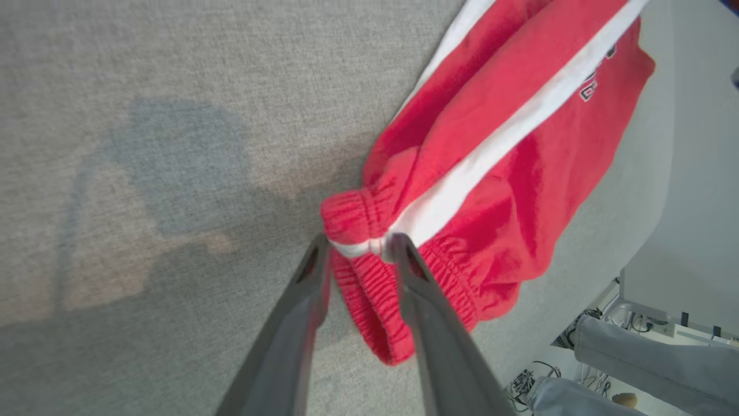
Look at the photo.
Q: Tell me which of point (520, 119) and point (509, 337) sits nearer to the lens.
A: point (520, 119)
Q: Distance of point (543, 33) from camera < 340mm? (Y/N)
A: Y
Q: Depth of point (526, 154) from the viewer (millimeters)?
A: 182
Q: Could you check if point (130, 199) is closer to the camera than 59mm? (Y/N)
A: N
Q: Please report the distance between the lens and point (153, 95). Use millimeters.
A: 110
